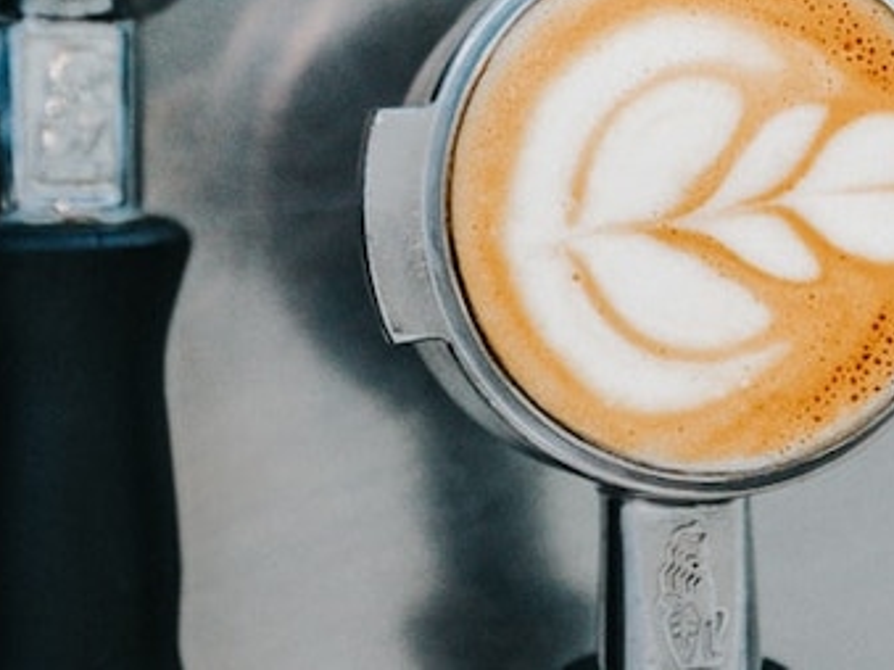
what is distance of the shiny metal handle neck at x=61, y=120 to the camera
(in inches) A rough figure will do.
16 inches
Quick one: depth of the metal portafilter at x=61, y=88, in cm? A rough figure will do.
40 centimetres
